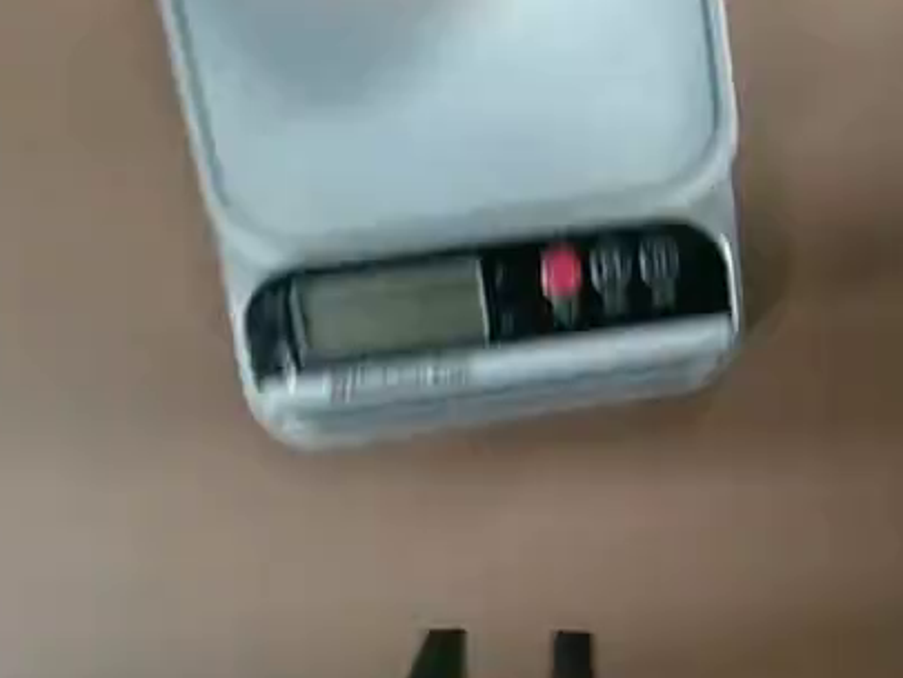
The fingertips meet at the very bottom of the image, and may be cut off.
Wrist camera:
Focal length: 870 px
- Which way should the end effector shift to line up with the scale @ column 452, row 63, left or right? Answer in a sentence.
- To grasp the scale @ column 452, row 63, the jaws have to slide left.
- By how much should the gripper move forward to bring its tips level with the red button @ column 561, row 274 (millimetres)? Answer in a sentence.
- The forward distance from the fingertips along the gripper's axis to the red button @ column 561, row 274 is 108 mm.
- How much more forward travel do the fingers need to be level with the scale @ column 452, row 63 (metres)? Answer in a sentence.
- The forward offset of the scale @ column 452, row 63 from the gripper's fingertips along the gripper's pointing direction is 0.087 m.
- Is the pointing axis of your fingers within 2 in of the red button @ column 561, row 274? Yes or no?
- no
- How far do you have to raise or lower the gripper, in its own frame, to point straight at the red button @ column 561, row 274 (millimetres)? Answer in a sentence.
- The up/down move of the end effector in its own frame that lines it up with the red button @ column 561, row 274 is 74 mm up.
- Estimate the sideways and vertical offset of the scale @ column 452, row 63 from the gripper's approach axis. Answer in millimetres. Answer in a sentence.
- To line the gripper up with the scale @ column 452, row 63 in its own frame, it should move 21 mm left and 129 mm up.
